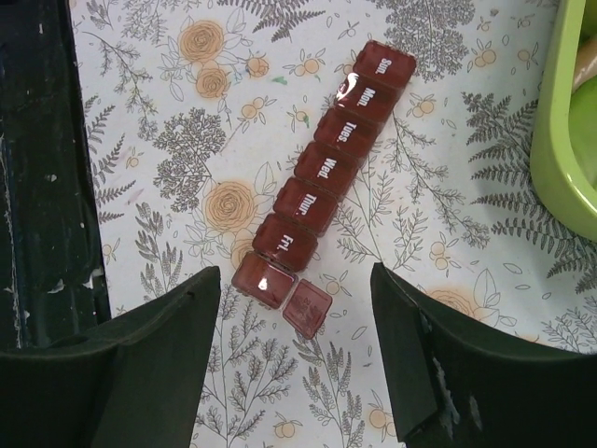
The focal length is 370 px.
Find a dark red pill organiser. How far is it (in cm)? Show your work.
Location: (305, 205)
Opposite edges: (273, 308), (403, 53)
Apparent span = sqrt((403 - 273)^2 + (308 - 53)^2) = 286 px
Real span: about 19.6 cm
Depth = focal length * real span / apparent span = 370 * 19.6 / 286 = 25.4 cm
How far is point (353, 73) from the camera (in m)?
0.258
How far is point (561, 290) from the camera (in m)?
0.235
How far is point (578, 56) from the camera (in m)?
0.223
